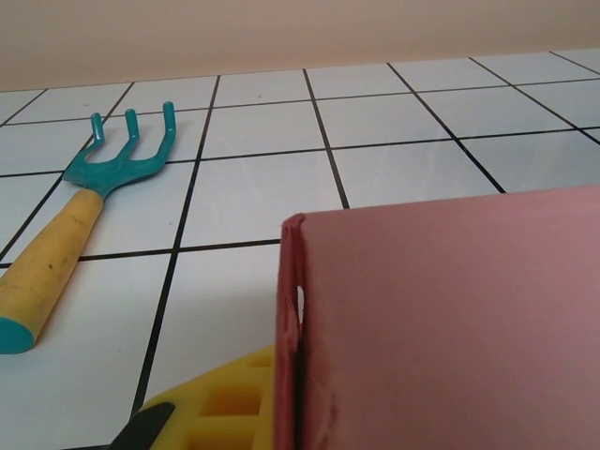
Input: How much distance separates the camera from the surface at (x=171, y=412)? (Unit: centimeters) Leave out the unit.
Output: 6.0
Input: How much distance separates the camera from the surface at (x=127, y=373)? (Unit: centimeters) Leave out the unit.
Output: 14.9
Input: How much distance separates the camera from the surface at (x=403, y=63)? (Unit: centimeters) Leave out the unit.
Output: 43.5
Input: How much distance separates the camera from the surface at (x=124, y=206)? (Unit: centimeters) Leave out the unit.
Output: 23.8
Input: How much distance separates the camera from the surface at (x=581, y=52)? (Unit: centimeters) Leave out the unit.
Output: 43.9
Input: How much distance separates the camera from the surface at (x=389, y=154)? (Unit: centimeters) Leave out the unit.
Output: 27.4
